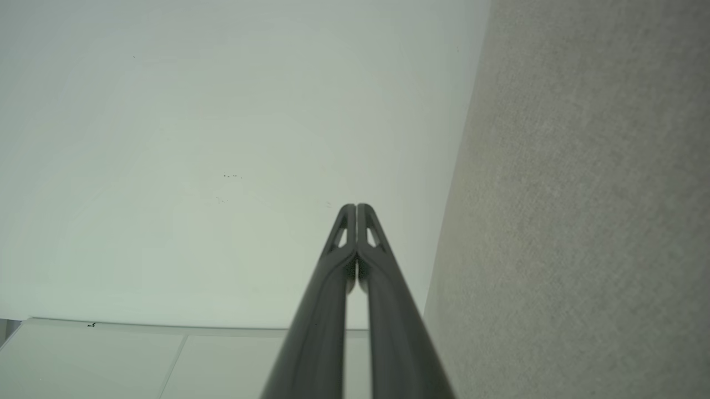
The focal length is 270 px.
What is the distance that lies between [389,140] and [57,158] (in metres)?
0.825

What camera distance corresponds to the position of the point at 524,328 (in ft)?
0.712

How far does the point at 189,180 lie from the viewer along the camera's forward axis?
0.685m

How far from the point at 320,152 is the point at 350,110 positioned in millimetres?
121

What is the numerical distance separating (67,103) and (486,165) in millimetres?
848

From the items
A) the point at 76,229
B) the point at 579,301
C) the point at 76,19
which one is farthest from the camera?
the point at 76,229

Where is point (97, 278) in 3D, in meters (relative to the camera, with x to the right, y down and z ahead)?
(-0.877, 0.285, 0.886)

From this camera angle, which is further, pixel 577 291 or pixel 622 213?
pixel 577 291

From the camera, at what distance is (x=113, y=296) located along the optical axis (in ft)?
3.077

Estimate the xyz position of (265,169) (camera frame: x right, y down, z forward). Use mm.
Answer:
(-216, -66, 668)

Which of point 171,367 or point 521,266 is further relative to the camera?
point 171,367

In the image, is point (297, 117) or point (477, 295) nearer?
point (477, 295)

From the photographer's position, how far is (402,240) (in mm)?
794

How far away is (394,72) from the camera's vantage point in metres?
0.541

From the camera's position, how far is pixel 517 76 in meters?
0.226

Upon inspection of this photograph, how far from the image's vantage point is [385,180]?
0.681 m

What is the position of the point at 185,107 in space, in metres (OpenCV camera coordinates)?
(-0.367, -0.194, 0.582)

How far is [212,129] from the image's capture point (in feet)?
2.012

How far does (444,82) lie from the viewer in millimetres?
549

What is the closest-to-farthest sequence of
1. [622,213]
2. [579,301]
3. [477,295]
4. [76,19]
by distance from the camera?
[622,213] → [579,301] → [477,295] → [76,19]

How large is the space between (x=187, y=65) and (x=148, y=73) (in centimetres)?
8.9

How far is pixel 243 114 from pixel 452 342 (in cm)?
58.9

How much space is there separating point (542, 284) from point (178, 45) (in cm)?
68.2
